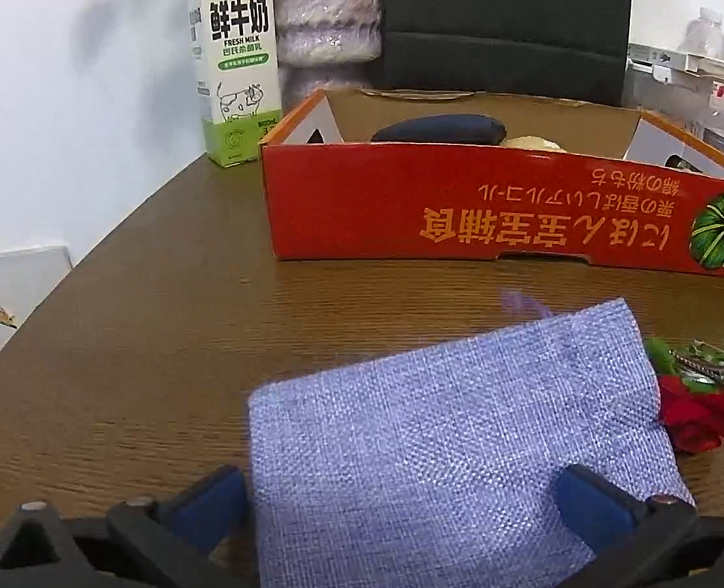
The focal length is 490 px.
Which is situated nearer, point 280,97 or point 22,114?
point 280,97

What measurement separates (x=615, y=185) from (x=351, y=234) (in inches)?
6.04

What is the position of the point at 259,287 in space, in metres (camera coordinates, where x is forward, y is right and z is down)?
(0.269, -0.057, -0.004)

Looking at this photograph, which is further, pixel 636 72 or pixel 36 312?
pixel 636 72

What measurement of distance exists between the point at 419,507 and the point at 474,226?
17.5 centimetres

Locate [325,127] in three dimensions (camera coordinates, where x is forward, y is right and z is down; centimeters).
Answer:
(41.1, -3.3, -14.7)

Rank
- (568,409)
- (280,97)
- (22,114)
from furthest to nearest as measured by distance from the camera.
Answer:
(22,114), (280,97), (568,409)

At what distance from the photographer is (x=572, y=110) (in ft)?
1.412

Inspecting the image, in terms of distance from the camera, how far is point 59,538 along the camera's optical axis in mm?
70

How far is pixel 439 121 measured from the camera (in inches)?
11.31

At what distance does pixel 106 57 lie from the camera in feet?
1.911

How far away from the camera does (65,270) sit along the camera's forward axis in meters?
0.770

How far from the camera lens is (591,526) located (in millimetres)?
105

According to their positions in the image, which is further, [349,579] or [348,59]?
[348,59]

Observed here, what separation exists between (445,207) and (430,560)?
0.620 ft

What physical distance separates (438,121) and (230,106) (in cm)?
25.7

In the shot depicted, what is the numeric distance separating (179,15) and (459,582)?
0.692m

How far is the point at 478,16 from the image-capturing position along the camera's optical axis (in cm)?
43.6

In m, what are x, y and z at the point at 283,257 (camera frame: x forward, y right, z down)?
(0.291, -0.047, -0.023)

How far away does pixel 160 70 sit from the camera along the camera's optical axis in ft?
1.943

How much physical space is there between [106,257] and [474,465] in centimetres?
30.0

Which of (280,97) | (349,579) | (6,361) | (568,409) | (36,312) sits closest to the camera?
(349,579)

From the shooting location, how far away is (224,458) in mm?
168
